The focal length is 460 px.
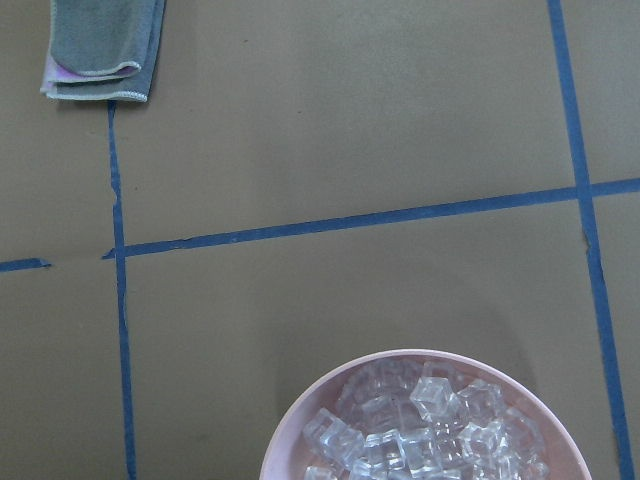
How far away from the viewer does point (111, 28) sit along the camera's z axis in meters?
0.441

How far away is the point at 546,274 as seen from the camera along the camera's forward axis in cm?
36.2

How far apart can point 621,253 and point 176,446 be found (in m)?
0.402

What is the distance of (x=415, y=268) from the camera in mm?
382

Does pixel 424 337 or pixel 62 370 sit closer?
pixel 424 337

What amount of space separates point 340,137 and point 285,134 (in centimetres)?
5.0

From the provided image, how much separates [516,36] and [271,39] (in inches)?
8.31

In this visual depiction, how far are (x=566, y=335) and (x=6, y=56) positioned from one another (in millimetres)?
595

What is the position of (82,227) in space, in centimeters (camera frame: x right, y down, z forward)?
(-23.0, -1.1, 44.5)

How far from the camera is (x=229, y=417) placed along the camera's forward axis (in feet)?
1.320

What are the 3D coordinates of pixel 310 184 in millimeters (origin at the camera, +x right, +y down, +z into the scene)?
(-9, -47, 405)

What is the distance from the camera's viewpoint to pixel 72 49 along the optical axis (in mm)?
445

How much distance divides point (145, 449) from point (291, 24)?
406 mm

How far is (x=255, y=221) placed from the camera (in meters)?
0.412

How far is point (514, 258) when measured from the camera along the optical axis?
368 millimetres

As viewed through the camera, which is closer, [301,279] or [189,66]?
[301,279]

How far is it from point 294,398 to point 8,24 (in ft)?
1.582

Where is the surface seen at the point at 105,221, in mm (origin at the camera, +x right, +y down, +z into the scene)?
(-206, -16, 441)

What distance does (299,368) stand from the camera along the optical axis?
0.394 meters

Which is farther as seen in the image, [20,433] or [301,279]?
[20,433]

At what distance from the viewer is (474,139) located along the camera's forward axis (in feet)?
1.249
